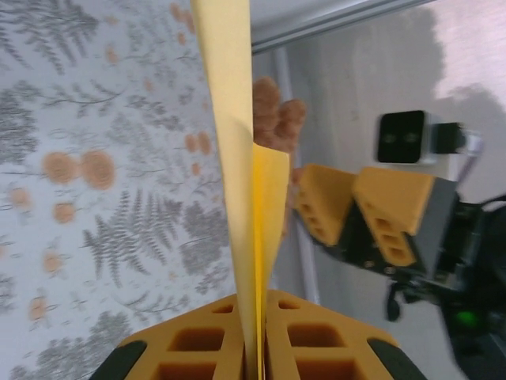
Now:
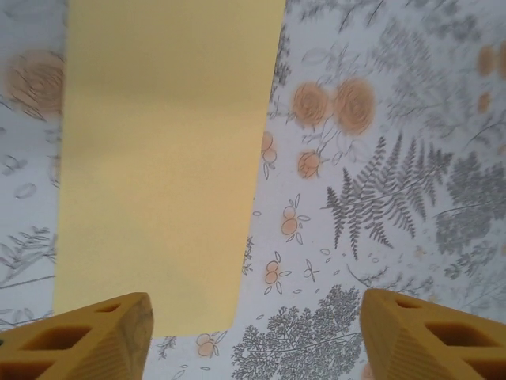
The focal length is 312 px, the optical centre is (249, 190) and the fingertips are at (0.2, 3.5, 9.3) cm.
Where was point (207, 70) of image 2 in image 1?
out of view
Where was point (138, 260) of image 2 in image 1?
out of view
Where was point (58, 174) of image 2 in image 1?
out of view
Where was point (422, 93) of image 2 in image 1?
[151, 161]
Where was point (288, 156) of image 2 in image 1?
[44, 206]
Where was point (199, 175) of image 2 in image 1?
out of view
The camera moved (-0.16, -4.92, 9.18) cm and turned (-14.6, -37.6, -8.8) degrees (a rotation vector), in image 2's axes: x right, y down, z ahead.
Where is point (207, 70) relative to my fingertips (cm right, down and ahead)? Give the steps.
Same point in image 1: out of view, so can't triangulate
Depth ≈ 17.0 cm
Right of the camera = (x - centre x) · depth / focal length = (207 - 249) · 17.0 / 312 = -2.3 cm
Down from the camera = (y - centre y) · depth / focal length = (70 - 190) · 17.0 / 312 = -6.5 cm
Offset = (right, down, depth) - fingertips = (-2.3, -6.5, 17.0) - (0.2, 3.5, 9.3) = (-2.5, -10.0, 7.7) cm
Would closing now pinch that exact spot? no
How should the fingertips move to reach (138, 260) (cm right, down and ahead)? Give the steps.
Same point in image 1: out of view, so can't triangulate
Depth ≈ 16.9 cm
Right of the camera = (x - centre x) · depth / focal length = (138 - 249) · 16.9 / 312 = -6.0 cm
Down from the camera = (y - centre y) · depth / focal length = (260 - 190) · 16.9 / 312 = 3.8 cm
Offset = (right, down, depth) - fingertips = (-6.0, 3.8, 16.9) - (0.2, 3.5, 9.3) = (-6.2, 0.3, 7.6) cm
Would closing now pinch that exact spot? no
